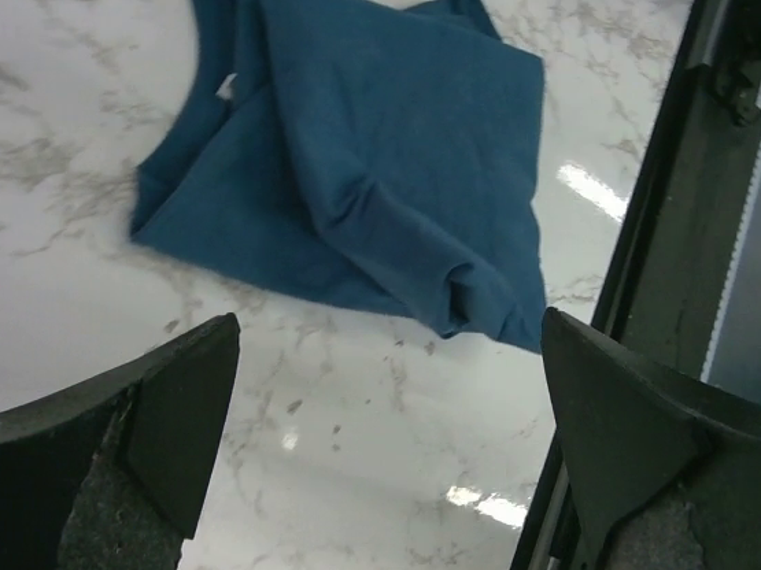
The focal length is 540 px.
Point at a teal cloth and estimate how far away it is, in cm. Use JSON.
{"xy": [362, 174], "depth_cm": 31.0}
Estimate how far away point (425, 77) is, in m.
0.344
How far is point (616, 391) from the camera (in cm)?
9.8
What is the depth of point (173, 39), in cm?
31.1
